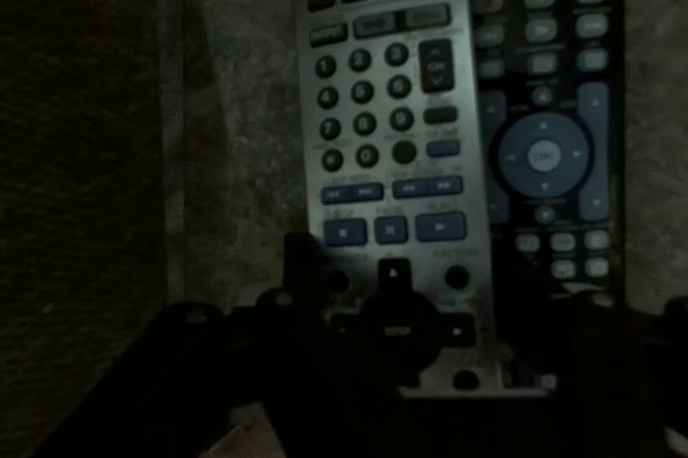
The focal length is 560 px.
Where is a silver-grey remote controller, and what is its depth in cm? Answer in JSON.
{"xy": [396, 190], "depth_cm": 15.4}
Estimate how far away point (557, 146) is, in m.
0.170
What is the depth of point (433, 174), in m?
0.152
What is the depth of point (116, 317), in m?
0.160
